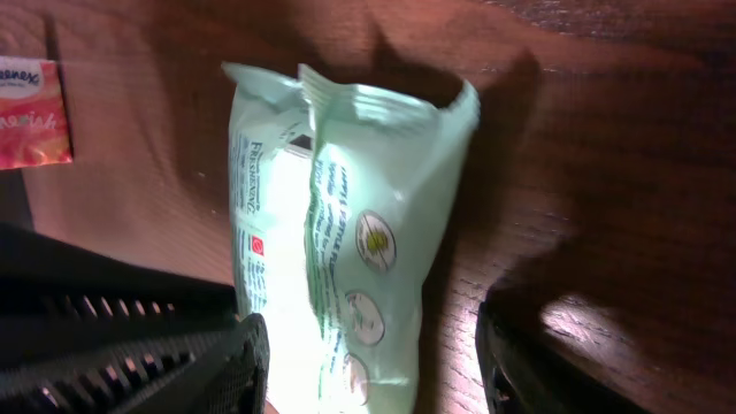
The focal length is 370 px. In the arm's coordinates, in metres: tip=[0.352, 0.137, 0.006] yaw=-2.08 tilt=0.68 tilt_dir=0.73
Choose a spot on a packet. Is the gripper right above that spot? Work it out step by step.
Packet: pixel (35, 131)
Spot straight below the gripper: (363, 342)
Error right in the picture ≈ -0.294 m
Error up in the picture ≈ 0.048 m
Picture right, in the arm's axes = (cos(yaw), sin(yaw)) = (cos(-2.08), sin(-2.08)) = (-0.487, -0.873)
Picture up, in the arm's axes = (-sin(yaw), cos(yaw)) = (0.873, -0.487)
Move = error right × picture right + error up × picture up = -0.294 × (-0.487, -0.873) + 0.048 × (0.873, -0.487) = (0.185, 0.233) m
Goal = tip + move = (0.352, 0.137) + (0.185, 0.233) = (0.537, 0.370) m
Length of the move = √(0.185² + 0.233²) = 0.298 m
Lined up (within 0.02 m)? 0.298 ≥ 0.02, so no
